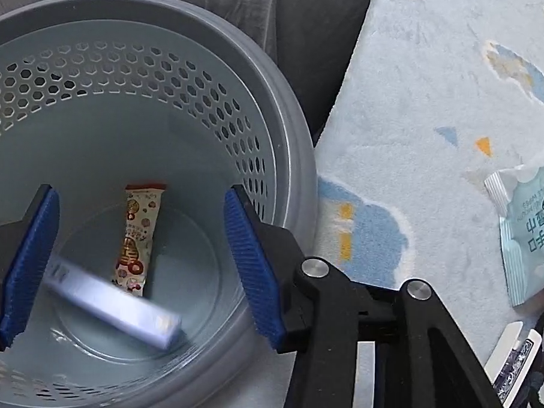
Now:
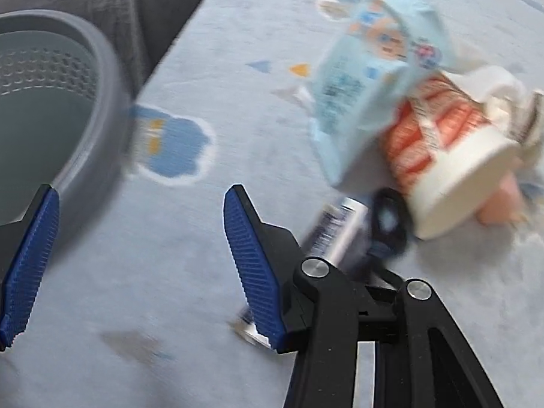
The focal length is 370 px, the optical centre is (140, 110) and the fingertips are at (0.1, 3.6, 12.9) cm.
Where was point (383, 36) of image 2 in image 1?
out of view
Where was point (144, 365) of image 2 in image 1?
out of view
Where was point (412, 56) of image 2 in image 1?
out of view
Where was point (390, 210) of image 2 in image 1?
out of view
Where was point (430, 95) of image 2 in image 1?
out of view
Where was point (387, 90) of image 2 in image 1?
out of view
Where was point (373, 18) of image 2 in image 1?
out of view
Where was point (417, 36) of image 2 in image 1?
out of view
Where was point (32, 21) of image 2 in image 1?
[150, 11]
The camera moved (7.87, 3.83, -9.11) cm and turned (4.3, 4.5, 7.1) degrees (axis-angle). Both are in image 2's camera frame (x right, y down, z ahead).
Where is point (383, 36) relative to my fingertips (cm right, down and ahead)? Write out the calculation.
Match in image 1: out of view, so can't triangulate
Depth by eye ≈ 15.6 cm
Right of the camera ≈ 12.4 cm
Down from the camera ≈ -3.8 cm
From the fingertips = (right, down, depth) - fingertips = (12.4, -3.8, 15.6) - (0.1, 3.6, 12.9) = (12.3, -7.4, 2.7) cm
If I closed now, would that point be between the fingertips? no
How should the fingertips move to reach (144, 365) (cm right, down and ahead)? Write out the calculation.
Match in image 1: out of view, so can't triangulate
Depth by eye ≈ 14.4 cm
Right of the camera ≈ 0.2 cm
Down from the camera ≈ 12.0 cm
From the fingertips = (right, down, depth) - fingertips = (0.2, 12.0, 14.4) - (0.1, 3.6, 12.9) = (0.1, 8.4, 1.5) cm
If I closed now, would that point be between the fingertips? no
